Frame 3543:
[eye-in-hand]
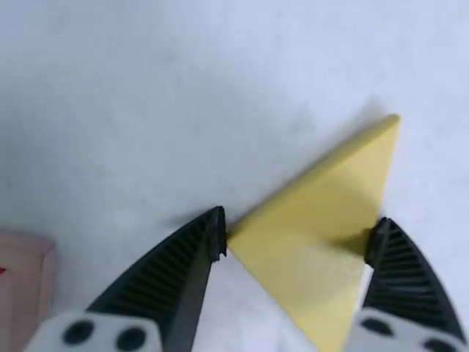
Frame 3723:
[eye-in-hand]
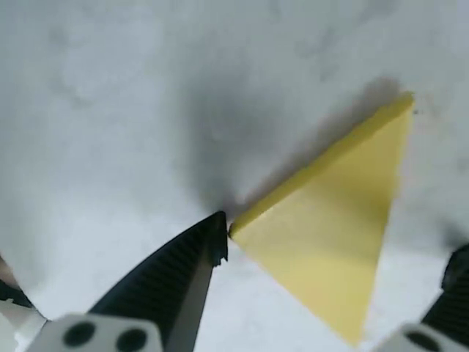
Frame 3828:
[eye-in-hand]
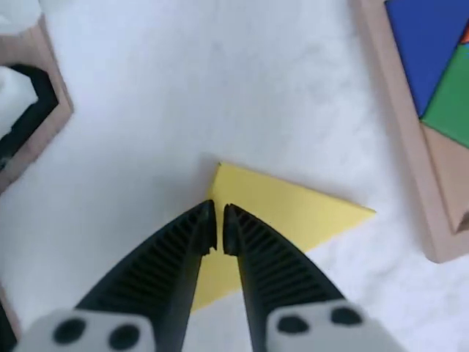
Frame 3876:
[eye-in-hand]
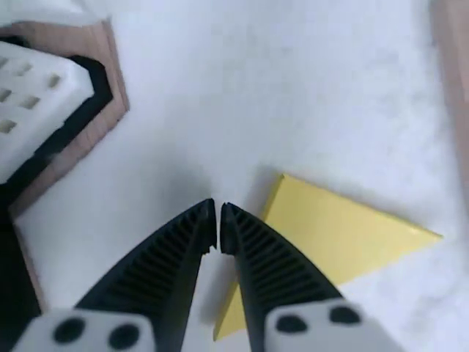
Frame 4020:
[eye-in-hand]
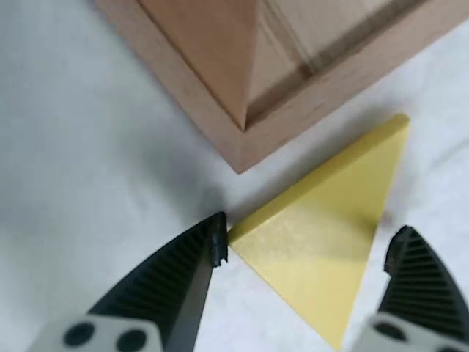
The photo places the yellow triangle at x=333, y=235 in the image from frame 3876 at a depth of 13.1 cm.
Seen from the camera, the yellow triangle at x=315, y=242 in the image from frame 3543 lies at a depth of 11.8 cm.
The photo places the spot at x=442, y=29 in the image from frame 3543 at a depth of 9.4 cm.
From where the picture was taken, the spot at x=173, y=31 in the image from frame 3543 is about 9.8 cm away.
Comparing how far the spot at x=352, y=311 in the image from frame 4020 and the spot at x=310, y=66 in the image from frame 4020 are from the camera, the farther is the spot at x=352, y=311 in the image from frame 4020.
